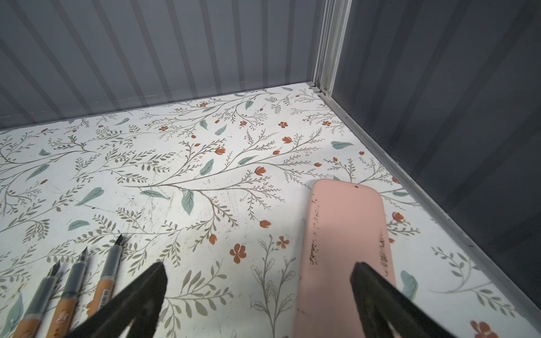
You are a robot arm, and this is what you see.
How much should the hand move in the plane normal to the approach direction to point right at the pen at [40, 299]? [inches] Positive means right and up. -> [-7.3, -3.0]
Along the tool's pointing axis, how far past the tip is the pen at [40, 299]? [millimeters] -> 31
